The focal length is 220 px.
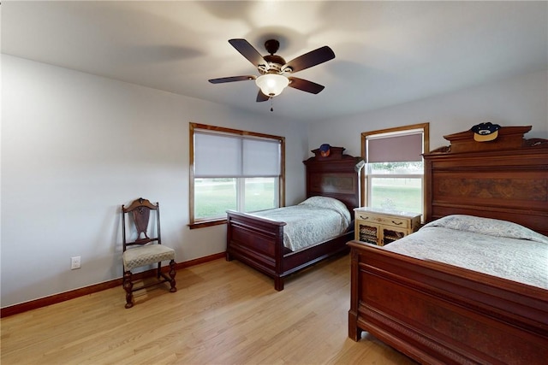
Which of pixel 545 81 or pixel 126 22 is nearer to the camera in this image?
pixel 126 22

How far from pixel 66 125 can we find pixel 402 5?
3299 millimetres

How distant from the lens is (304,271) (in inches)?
122

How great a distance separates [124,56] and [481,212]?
169 inches

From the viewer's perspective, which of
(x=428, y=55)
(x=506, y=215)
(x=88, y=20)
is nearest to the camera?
(x=88, y=20)

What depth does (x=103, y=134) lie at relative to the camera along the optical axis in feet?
8.61

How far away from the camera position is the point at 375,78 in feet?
8.54

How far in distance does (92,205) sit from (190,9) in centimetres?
234

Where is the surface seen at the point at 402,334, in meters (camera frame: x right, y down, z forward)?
(0.90, 1.07, 1.56)

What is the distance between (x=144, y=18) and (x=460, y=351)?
3.04m

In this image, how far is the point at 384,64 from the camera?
7.50ft

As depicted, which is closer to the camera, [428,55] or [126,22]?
[126,22]

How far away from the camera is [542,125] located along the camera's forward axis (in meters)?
2.46

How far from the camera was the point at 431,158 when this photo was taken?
3109mm

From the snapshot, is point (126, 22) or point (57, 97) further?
point (57, 97)

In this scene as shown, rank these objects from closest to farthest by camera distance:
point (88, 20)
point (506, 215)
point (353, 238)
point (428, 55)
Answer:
point (88, 20) → point (428, 55) → point (506, 215) → point (353, 238)

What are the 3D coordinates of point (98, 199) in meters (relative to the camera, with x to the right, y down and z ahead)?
(-2.05, 0.20, 2.60)

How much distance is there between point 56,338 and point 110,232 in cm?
108

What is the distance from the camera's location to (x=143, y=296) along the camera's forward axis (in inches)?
97.9

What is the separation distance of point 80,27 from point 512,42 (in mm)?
3552

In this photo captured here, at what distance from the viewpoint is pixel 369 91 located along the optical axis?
118 inches

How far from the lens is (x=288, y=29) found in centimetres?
174

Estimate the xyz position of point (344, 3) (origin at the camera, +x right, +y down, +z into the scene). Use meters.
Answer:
(0.47, -1.19, 1.48)
